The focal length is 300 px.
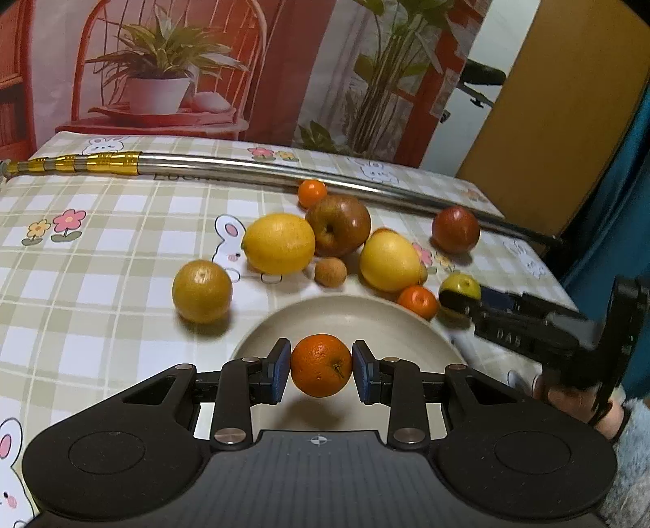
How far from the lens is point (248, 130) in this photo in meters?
0.636

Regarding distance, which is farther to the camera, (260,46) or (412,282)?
(260,46)

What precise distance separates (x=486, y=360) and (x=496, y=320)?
0.095 metres

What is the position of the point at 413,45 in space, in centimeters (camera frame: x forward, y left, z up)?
(54.3, -22.7, 53.8)

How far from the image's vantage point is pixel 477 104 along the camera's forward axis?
2.673 ft

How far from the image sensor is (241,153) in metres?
0.427

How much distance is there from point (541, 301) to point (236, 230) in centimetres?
33.2

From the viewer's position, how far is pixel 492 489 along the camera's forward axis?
0.125ft

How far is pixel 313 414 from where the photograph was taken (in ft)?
0.625

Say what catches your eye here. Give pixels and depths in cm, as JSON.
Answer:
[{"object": "brownish-red apple", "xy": [339, 224], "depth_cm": 27.7}, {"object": "round yellow citrus", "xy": [201, 291], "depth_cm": 19.3}, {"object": "small mandarin", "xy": [320, 365], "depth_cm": 13.6}, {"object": "cream plate", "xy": [365, 320], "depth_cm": 24.7}]

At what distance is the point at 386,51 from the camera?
549mm

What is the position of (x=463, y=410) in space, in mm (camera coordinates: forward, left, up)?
(68, -38, -36)

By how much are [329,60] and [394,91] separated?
0.184m

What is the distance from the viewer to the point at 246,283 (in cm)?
25.8

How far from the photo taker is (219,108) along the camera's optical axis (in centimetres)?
56.9

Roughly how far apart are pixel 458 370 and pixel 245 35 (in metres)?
0.656

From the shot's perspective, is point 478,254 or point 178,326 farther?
point 478,254
